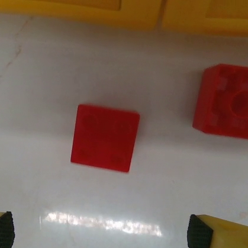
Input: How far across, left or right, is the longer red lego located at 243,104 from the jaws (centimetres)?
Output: 6.5 centimetres to the right.
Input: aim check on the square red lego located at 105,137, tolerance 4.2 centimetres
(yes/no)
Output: Yes.
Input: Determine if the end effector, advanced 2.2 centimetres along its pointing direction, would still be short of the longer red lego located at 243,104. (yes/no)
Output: Yes.
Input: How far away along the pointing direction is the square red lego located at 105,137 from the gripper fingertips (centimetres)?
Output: 3.8 centimetres.
